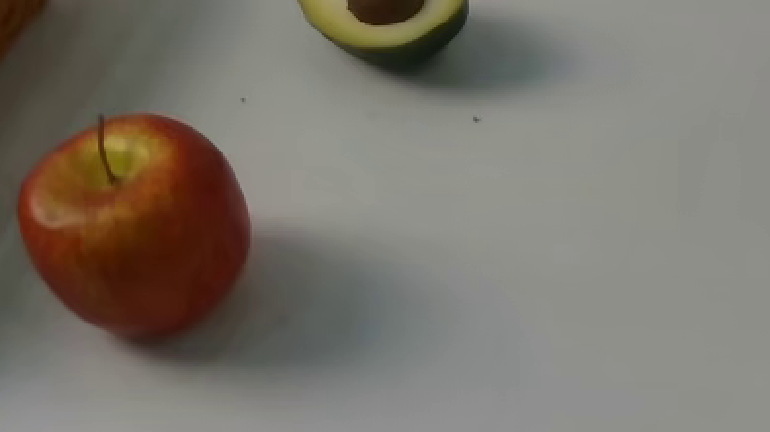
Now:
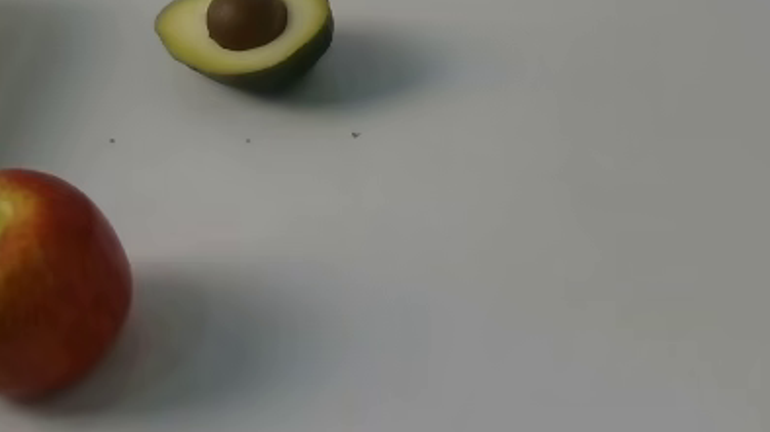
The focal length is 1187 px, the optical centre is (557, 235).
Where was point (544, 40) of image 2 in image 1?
[675, 46]
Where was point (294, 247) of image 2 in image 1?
[408, 223]
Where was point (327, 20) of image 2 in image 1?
[463, 4]
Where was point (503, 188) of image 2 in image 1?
[619, 189]
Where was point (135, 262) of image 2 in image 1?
[256, 220]
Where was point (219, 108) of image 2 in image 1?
[349, 79]
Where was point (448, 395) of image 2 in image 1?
[545, 388]
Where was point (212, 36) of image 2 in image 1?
[350, 8]
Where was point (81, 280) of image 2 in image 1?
[205, 230]
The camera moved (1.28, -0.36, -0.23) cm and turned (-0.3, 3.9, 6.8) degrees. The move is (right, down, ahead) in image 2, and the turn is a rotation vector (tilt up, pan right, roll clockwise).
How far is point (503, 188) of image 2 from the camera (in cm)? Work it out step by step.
Match in image 1: (619, 189)
Lens distortion: small
Without the rotation = (619, 189) rotated by (0.3, -3.9, -6.8) degrees = (532, 181)
Disparity in x = 532 − 503 = 29 px
Pixels from centre = 532 − 557 = -25 px
Depth = (focal length × move right − pixels from centre × move ahead) ÷ disparity = (1187 × 1.28 − (-25) × (-0.23)) ÷ 29 = (1519.36 − 5.75) ÷ 29 = 1513.61 ÷ 29 = 52.2 cm
